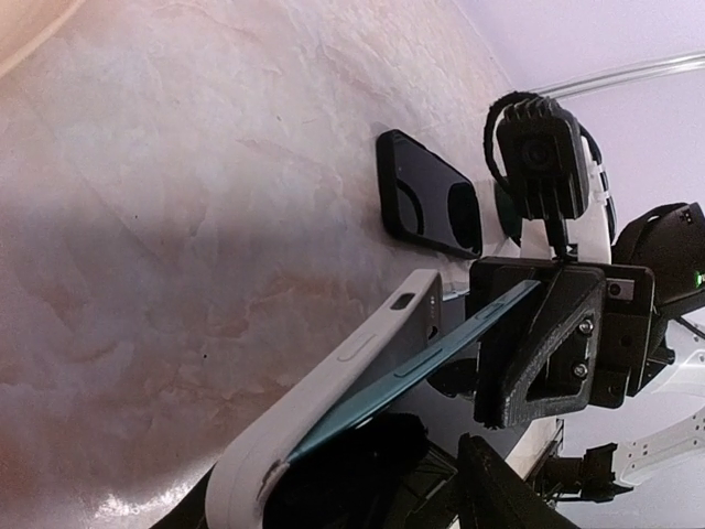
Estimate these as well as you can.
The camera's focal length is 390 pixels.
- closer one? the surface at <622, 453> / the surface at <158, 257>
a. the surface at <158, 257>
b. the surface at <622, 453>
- a
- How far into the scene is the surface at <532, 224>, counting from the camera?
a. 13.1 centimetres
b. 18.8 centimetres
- b
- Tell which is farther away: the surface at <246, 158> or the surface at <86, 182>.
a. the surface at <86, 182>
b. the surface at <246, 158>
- b
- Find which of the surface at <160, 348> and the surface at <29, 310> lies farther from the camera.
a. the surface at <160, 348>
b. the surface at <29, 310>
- a
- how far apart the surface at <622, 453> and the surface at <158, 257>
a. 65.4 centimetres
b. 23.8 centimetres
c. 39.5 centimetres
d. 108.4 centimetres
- a
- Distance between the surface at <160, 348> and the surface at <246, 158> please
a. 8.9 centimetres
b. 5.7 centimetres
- a
